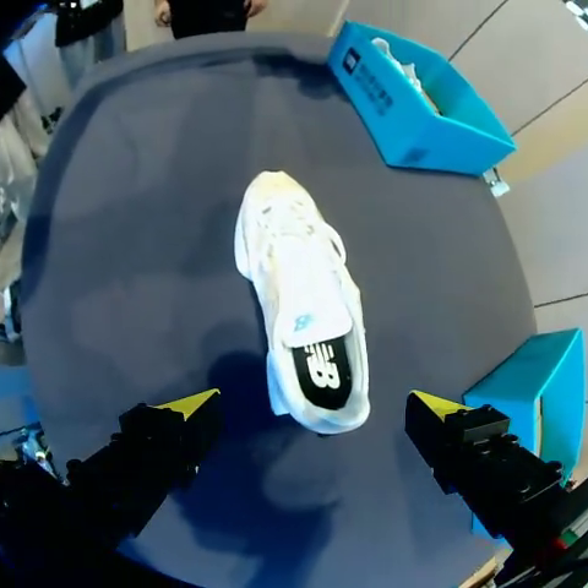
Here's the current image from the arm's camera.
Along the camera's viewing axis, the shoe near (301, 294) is 20.9 centimeters out.
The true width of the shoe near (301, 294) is 8.6 centimeters.
